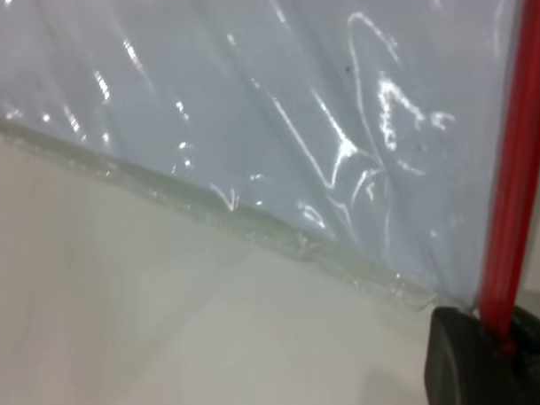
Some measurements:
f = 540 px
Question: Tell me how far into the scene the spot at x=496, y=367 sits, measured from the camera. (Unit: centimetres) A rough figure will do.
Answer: 10 centimetres

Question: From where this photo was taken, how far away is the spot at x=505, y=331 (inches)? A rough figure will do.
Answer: 5 inches

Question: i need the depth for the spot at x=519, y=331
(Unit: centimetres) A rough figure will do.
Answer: 12 centimetres

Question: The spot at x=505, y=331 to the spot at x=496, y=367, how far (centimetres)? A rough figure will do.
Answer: 2 centimetres

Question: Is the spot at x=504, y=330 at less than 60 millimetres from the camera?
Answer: No

